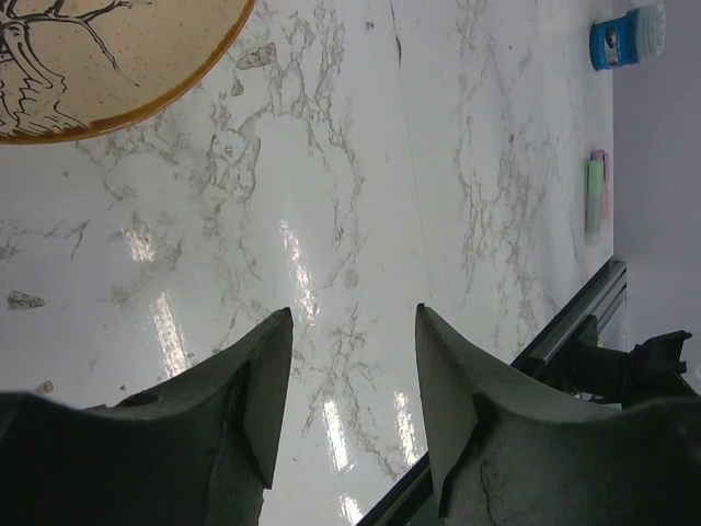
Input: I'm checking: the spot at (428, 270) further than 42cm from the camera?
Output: no
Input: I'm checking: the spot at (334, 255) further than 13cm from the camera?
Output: yes
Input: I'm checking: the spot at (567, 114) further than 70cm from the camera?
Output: no
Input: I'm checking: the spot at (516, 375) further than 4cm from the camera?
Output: yes
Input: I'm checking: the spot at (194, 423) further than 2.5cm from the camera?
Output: yes
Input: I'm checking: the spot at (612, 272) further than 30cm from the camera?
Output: yes
